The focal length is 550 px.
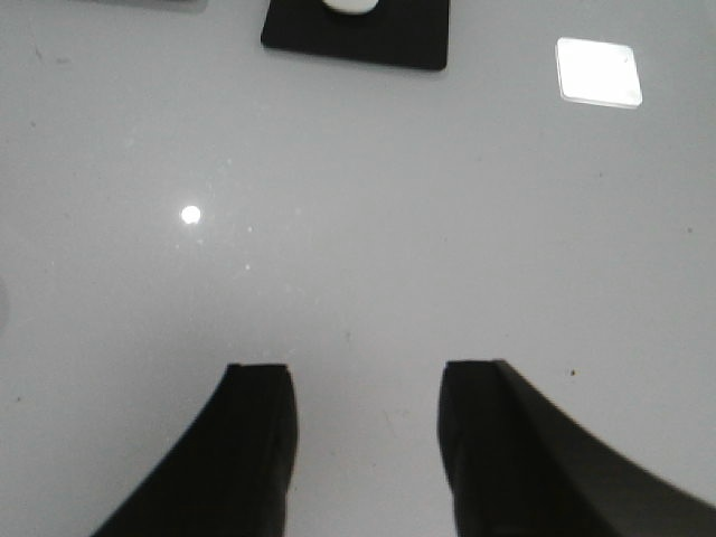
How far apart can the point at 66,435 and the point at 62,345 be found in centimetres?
5.7

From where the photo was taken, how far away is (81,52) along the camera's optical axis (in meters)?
0.466

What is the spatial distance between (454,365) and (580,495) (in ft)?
0.140

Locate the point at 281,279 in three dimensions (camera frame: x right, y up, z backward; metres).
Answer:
(-0.051, -0.016, -0.385)

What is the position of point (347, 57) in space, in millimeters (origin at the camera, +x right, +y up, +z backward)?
(-6, 174, -487)

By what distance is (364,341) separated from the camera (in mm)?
369

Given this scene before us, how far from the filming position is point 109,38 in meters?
0.476

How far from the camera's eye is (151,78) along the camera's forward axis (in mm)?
459

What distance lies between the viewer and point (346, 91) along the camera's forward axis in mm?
471

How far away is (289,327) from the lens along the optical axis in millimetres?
369

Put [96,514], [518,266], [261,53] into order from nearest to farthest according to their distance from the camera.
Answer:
[96,514], [518,266], [261,53]

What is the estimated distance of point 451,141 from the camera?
0.456m

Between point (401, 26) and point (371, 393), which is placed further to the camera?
point (401, 26)

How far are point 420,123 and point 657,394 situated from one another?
266 mm

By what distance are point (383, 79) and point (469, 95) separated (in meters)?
0.076

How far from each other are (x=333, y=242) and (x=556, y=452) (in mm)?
328

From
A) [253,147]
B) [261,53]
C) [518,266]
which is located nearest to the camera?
[518,266]

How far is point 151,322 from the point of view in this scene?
1.191 ft

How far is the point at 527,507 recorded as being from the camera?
75 millimetres

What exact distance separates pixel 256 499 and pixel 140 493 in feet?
0.053

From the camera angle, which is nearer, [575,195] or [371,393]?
[371,393]

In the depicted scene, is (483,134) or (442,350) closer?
(442,350)

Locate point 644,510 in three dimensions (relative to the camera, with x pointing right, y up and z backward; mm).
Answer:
(35, -31, -67)
